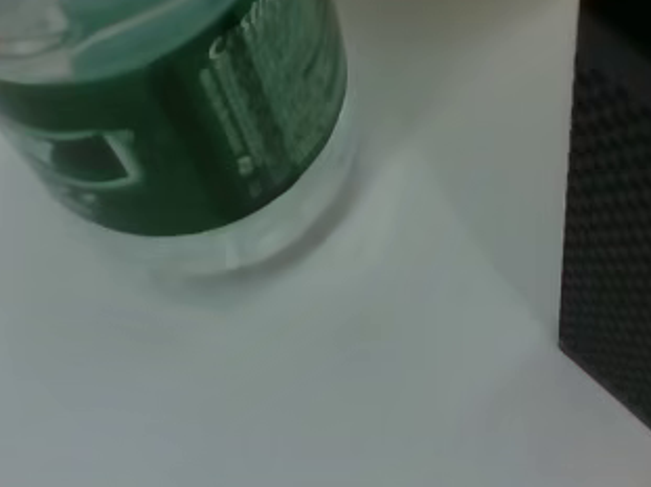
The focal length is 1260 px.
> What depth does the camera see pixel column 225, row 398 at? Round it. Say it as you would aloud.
twenty-three centimetres
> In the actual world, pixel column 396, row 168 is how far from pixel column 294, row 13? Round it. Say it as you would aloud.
seven centimetres
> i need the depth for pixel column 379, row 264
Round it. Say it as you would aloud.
twenty-three centimetres
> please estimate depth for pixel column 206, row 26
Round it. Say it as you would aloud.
sixteen centimetres
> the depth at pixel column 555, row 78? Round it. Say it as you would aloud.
twenty-four centimetres
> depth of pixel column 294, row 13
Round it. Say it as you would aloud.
eighteen centimetres
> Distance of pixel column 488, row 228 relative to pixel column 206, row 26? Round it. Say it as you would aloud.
nine centimetres
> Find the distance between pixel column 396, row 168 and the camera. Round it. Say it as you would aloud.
twenty-four centimetres
